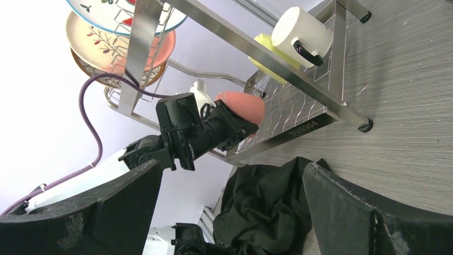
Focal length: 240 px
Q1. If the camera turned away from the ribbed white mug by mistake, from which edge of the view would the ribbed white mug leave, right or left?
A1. right

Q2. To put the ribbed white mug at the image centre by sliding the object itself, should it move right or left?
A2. left

